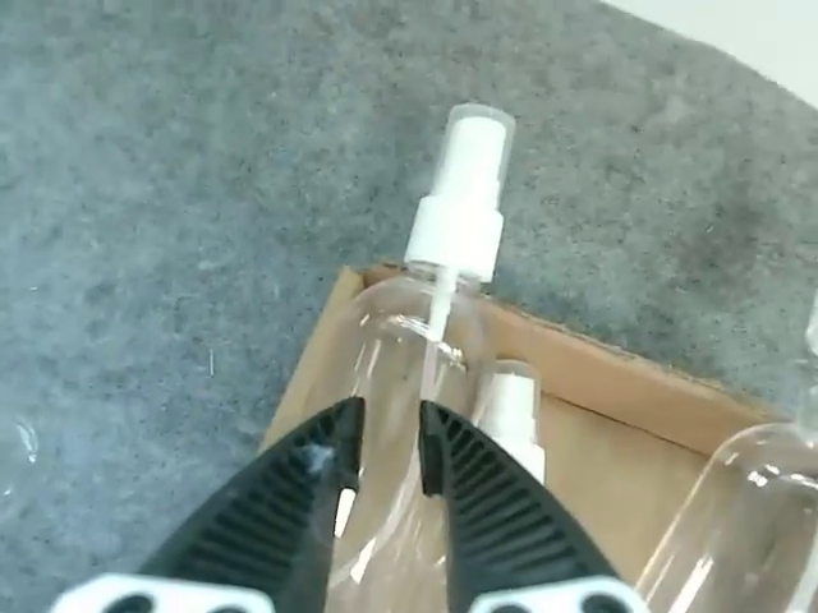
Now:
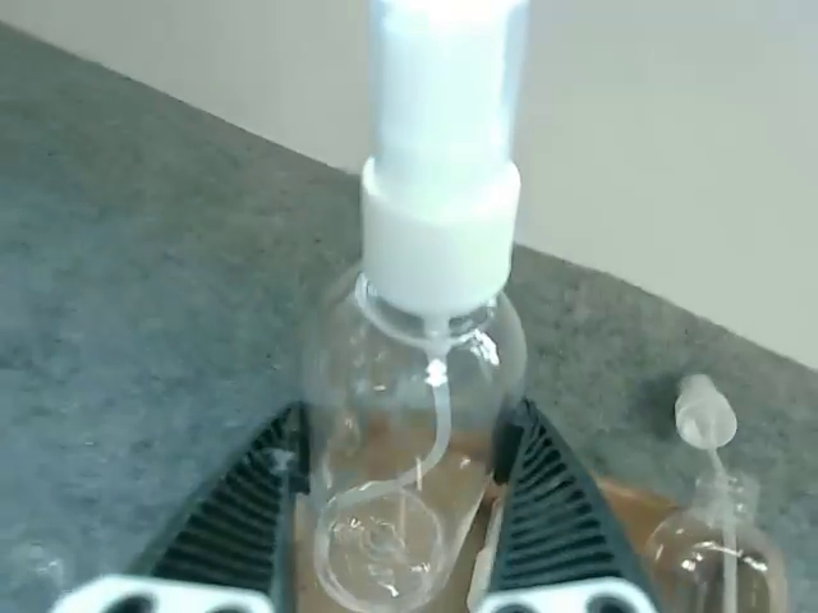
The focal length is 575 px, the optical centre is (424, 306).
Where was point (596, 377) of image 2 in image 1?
[678, 205]
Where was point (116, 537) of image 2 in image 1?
[82, 404]
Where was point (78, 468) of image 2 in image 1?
[29, 320]
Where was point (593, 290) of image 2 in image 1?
[694, 75]
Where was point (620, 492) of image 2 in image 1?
[690, 389]
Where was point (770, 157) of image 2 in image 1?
out of view
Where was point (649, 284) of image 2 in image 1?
[774, 68]
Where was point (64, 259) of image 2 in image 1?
out of view
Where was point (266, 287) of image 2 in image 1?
[245, 70]
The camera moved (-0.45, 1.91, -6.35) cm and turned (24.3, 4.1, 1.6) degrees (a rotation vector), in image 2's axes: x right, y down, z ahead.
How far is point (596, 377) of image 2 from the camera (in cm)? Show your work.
Same point in image 1: (678, 205)
Lens distortion: small
With the camera's turn undone = (678, 205) rotated by (-24.3, -4.1, -1.6) degrees = (634, 446)
Parallax in y = 446 - 377 = 69 px
Pixels from centre = 446 - 306 = 140 px
Depth = (focal length * move down - pixels from centre * move ahead) / parallax = (575 * 1.91 - 140 * (-6.35)) / 69 = (1098.25 - (-889)) / 69 = 1987.25 / 69 = 28.8 cm
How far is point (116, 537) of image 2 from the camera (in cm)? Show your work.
Same point in image 1: (82, 404)
Lens distortion: small
With the camera's turn undone = (82, 404) rotated by (-24.3, -4.1, -1.6) degrees = (-46, 722)
Parallax in y = 722 - 537 = 185 px
Pixels from centre = 722 - 306 = 416 px
Depth = (focal length * move down - pixels from centre * move ahead) / parallax = (575 * 1.91 - 416 * (-6.35)) / 185 = (1098.25 - (-2641.6)) / 185 = 3739.85 / 185 = 20.2 cm
